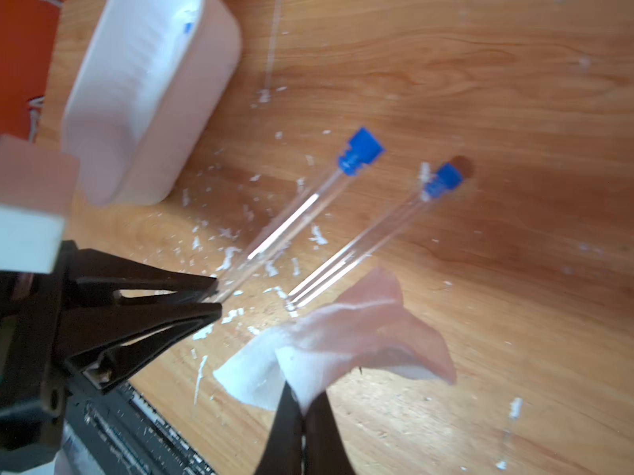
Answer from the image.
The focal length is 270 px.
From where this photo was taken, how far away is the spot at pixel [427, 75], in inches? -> 7.8 inches.
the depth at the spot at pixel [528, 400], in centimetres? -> 16.5 centimetres.
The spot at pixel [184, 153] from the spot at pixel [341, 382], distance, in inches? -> 10.6 inches.
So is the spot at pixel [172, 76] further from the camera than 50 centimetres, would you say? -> No.
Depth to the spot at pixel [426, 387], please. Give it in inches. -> 7.4 inches.
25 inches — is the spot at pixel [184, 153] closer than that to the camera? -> Yes.
